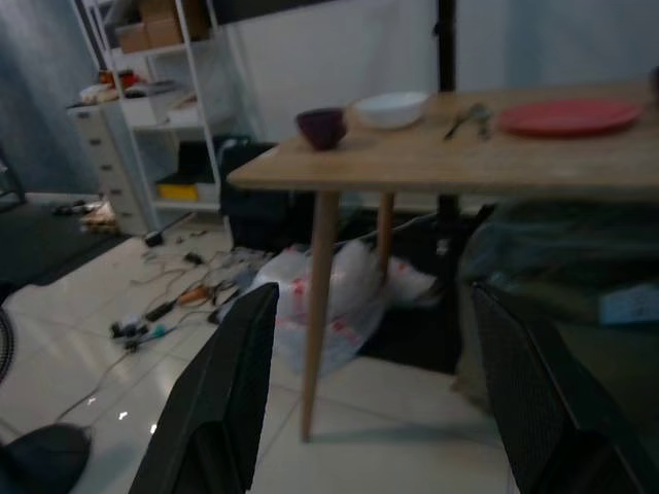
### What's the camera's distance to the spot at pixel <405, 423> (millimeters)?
Approximately 1001 mm

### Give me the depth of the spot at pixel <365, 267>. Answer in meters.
Approximately 1.251 m

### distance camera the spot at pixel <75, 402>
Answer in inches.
Approximately 48.6 in

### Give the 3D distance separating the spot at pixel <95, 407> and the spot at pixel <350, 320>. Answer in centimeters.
Approximately 77.6 cm

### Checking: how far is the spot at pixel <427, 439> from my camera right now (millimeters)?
Approximately 952 mm

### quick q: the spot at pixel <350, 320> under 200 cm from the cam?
Yes

